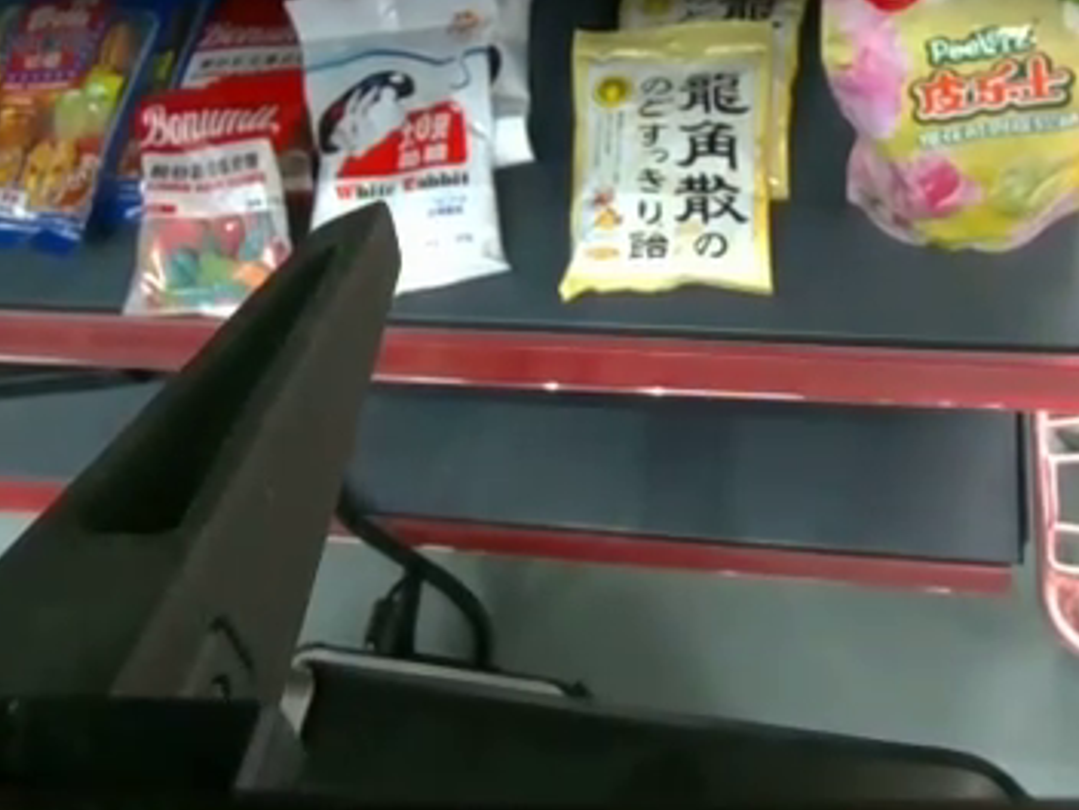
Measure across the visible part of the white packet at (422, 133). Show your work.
True span ≈ 11.5 cm
Edge pixels: (317, 146), (490, 126)
Span in the image = √((490 − 317)² + (146 − 126)²) = 174 px
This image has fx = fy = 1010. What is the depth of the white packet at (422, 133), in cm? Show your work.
Distance from the camera = focal length × true span / span in the image = 1010 × 11.5 / 174 = 66.8 cm
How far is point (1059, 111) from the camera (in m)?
0.511
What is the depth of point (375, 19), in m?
0.668
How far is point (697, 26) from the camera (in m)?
0.660
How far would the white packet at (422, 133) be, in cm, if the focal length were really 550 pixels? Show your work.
Distance from the camera = focal length × true span / span in the image = 550 × 11.5 / 174 = 36.4 cm
